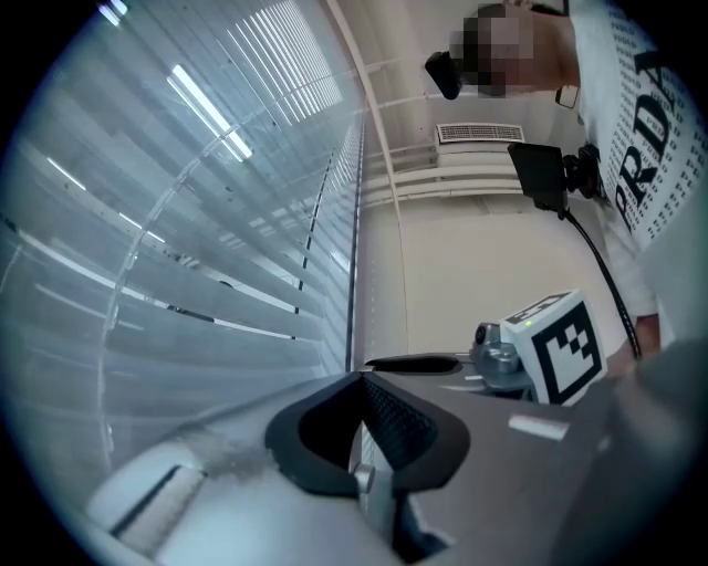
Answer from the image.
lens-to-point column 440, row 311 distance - 148 cm
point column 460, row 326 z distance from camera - 138 cm
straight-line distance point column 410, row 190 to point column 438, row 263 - 83 cm
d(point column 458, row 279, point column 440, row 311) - 39 cm
